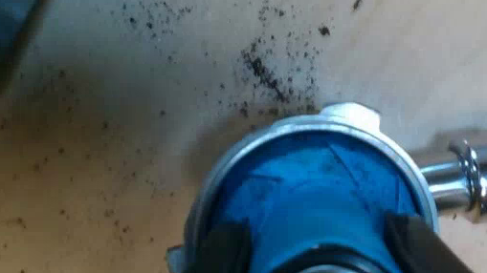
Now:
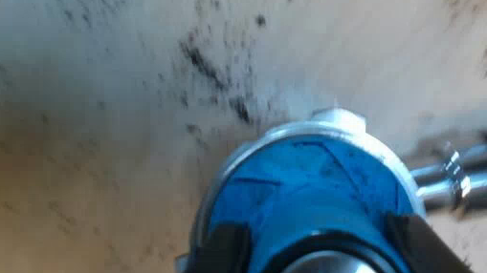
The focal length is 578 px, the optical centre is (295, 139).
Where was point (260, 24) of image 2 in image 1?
[324, 35]
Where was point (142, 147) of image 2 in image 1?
[201, 157]
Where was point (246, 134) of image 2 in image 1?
hidden
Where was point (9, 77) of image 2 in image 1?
[72, 83]
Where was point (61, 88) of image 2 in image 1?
[124, 95]
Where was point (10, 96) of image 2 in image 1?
[73, 102]
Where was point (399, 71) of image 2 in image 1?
[464, 85]
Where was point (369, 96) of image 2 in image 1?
[433, 111]
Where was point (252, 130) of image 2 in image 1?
hidden
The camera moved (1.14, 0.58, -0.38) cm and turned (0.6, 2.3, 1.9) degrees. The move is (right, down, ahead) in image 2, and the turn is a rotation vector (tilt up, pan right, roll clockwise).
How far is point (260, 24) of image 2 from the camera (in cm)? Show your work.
Same point in image 1: (324, 35)
Lens distortion: small
With the camera's turn undone = (324, 35) rotated by (-0.6, -2.3, -1.9) degrees = (297, 41)
Disparity in x = 297 - 260 = 37 px
Pixels from centre = 297 - 295 = 2 px
Depth = (focal length * move right - pixels from centre * move ahead) / disparity = (578 * 1.14 - 2 * (-0.38)) / 37 = (658.92 - (-0.76)) / 37 = 659.68 / 37 = 17.8 cm
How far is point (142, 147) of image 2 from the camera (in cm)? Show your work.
Same point in image 1: (201, 157)
Lens distortion: small
With the camera's turn undone = (201, 157) rotated by (-0.6, -2.3, -1.9) degrees = (178, 167)
Disparity in x = 178 - 142 = 36 px
Pixels from centre = 178 - 295 = -117 px
Depth = (focal length * move right - pixels from centre * move ahead) / disparity = (578 * 1.14 - (-117) * (-0.38)) / 36 = (658.92 - 44.46) / 36 = 614.46 / 36 = 17.1 cm
